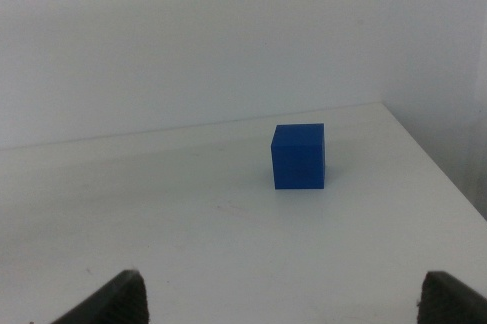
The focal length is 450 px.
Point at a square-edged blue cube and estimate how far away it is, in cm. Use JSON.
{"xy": [298, 139], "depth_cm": 43.6}
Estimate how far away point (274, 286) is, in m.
0.336
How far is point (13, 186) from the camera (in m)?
0.537
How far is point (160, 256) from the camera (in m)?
0.385
